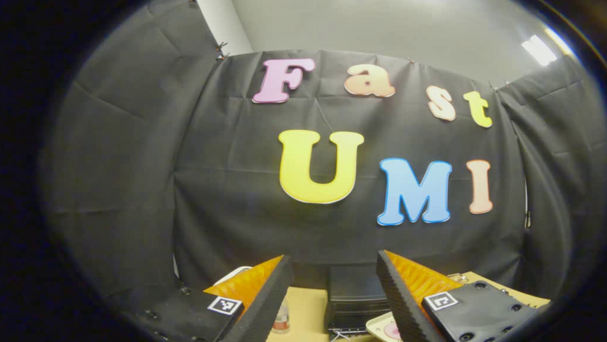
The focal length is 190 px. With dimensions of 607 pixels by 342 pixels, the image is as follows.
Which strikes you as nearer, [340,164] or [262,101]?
[340,164]

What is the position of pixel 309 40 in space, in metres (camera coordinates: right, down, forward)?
(0.004, -1.875, 1.855)

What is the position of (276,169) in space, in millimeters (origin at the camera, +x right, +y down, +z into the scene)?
(-112, -8, 767)

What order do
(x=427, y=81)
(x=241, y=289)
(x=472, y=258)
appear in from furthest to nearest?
(x=427, y=81) → (x=472, y=258) → (x=241, y=289)

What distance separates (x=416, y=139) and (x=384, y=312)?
0.780m

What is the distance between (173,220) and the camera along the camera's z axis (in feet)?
2.194

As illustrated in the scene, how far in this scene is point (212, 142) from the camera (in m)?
0.804

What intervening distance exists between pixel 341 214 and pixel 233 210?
44.3 cm

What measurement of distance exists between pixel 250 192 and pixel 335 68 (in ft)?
2.713

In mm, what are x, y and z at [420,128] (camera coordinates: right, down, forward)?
(534, -228, 727)

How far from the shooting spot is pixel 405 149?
0.722m

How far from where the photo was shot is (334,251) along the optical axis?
27.06 inches

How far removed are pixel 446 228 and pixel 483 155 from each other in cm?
50.6

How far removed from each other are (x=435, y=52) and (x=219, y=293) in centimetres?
274.9

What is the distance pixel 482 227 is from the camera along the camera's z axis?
0.579m

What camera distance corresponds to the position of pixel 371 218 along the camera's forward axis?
68.8cm

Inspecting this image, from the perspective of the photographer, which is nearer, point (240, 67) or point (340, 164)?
point (340, 164)

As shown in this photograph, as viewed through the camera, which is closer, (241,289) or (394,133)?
(241,289)

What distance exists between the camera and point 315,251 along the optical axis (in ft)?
2.273

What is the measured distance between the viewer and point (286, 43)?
1.951 meters

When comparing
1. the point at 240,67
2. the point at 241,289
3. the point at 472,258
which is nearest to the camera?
the point at 241,289

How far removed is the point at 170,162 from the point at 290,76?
761mm

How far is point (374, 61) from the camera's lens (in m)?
0.852
